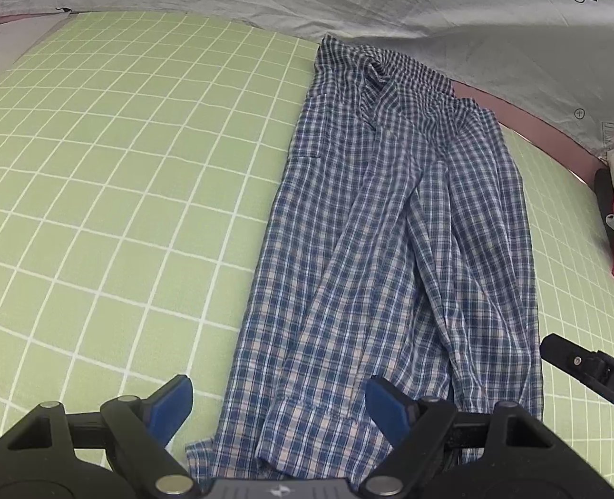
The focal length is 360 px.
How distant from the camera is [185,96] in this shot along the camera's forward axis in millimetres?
351

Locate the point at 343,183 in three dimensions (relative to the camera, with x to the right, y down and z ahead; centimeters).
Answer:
(3.3, -6.0, 32.1)

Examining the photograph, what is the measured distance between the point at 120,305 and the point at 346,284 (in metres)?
0.157

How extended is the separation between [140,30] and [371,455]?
607 millimetres

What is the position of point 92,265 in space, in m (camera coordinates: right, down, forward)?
(-0.152, 0.007, 0.220)

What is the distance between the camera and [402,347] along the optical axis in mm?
213

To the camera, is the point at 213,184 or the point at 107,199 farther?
the point at 213,184

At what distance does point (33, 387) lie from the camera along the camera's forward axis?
0.162 metres

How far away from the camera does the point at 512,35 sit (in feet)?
1.490

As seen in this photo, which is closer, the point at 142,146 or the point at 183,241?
the point at 183,241

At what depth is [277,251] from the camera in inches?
9.88

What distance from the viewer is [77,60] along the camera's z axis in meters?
0.357

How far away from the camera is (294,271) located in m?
0.248

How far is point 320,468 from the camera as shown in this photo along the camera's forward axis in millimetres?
158

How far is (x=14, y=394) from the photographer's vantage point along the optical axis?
15.4 cm

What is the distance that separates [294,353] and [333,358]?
2.4 centimetres

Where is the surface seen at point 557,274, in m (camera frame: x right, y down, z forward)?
(0.332, 0.020, 0.383)

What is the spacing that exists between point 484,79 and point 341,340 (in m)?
0.587

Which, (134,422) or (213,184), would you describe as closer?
(134,422)

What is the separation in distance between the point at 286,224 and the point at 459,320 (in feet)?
0.482

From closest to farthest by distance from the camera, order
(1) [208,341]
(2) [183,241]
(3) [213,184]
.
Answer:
(1) [208,341]
(2) [183,241]
(3) [213,184]

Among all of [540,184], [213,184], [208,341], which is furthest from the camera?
[540,184]

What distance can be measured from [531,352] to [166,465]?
1.017 ft
